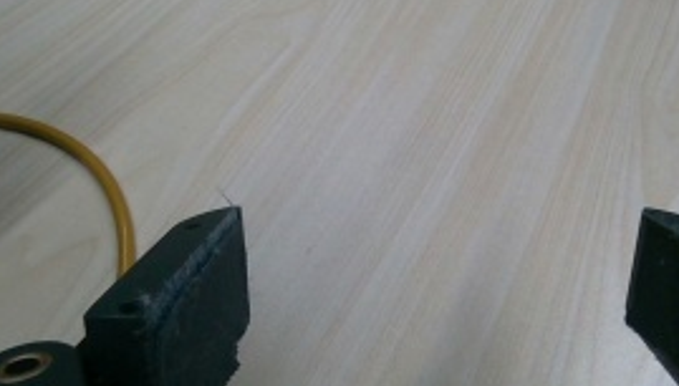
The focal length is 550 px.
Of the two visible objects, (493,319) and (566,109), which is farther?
(566,109)

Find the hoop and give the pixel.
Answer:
(71, 152)

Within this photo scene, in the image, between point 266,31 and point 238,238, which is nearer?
point 238,238

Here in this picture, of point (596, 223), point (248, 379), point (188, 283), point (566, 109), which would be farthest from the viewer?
point (566, 109)

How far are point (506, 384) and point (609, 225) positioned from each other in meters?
0.07

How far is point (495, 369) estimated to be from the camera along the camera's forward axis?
0.16 m

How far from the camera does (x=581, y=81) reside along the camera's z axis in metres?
0.22

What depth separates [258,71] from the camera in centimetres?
23.4

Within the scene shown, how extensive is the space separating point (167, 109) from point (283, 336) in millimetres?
108

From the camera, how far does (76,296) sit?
0.18 m

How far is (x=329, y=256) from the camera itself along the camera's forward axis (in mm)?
183

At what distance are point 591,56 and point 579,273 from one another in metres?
0.11

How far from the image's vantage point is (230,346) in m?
0.09

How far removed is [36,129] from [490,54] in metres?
0.18

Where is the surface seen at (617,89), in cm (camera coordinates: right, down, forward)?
(11.5, -4.3, 21.8)

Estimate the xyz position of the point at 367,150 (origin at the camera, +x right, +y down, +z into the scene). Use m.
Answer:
(0.011, -0.016, 0.207)

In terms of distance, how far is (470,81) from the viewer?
0.738ft

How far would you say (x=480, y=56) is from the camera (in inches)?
9.17
